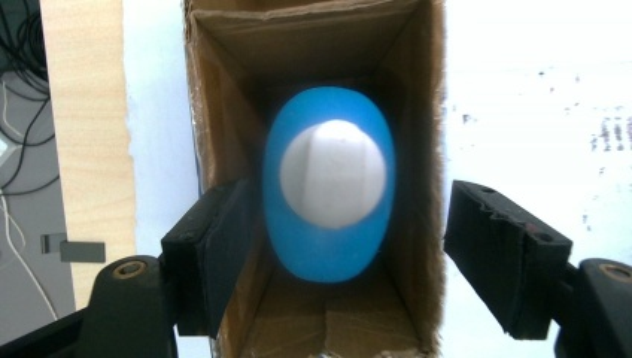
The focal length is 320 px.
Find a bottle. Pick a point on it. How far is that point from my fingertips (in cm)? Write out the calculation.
Where the fingertips would meet: pixel (343, 200), depth ≈ 11.4 cm
Bottle: pixel (328, 187), depth ≈ 9.9 cm
Ahead = object depth - fingertip depth = 9.9 - 11.4 = -1.5 cm
Right of the fingertips ≈ -0.6 cm
Down from the fingertips ≈ -0.5 cm
Distance = √(ahead² + right² + down²) = √((-1.5)² + (-0.6)² + (-0.5)²) = 1.7 cm
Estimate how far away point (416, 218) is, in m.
0.148
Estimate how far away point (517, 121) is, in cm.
28.7
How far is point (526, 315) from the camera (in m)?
0.071
